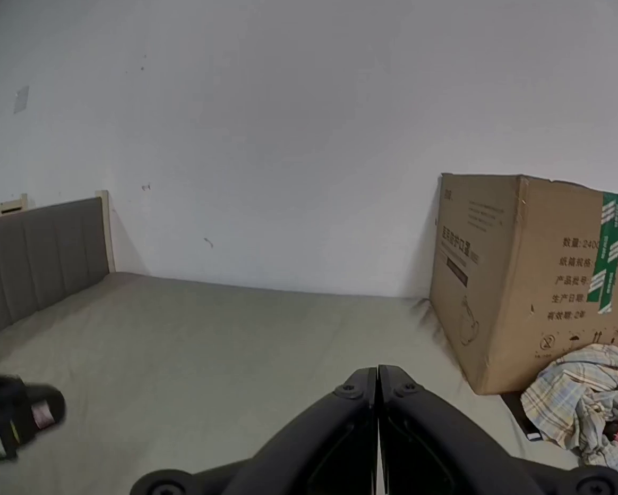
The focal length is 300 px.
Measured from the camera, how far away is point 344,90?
3.335 ft

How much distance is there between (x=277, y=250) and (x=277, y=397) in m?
0.671

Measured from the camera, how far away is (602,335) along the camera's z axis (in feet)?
1.505

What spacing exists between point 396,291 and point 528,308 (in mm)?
678

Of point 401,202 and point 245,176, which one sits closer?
point 401,202

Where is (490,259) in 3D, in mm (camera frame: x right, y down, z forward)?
(387, 28, 565)

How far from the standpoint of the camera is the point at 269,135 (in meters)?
1.104

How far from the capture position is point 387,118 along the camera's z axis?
1012mm

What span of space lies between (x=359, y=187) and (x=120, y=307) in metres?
0.986

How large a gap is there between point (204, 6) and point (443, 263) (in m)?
1.464

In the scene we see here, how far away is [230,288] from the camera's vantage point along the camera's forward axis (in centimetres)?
119.7

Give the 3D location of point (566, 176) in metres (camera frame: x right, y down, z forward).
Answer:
(1.057, -0.303, 0.913)

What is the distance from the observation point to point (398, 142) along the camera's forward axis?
102.5 centimetres

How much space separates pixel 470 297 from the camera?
67.2cm

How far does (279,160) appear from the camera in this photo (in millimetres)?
1119

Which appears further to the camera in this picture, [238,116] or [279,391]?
[238,116]

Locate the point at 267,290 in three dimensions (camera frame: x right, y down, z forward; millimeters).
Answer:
(-169, 169, 1201)

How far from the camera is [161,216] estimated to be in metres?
1.262

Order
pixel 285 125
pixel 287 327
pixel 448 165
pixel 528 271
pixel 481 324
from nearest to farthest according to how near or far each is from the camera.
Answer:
pixel 528 271
pixel 481 324
pixel 287 327
pixel 448 165
pixel 285 125

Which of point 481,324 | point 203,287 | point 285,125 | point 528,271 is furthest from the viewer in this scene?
point 203,287

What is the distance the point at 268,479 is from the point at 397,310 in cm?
102.6

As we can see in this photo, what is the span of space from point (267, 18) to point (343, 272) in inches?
42.47

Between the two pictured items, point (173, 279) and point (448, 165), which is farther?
point (173, 279)
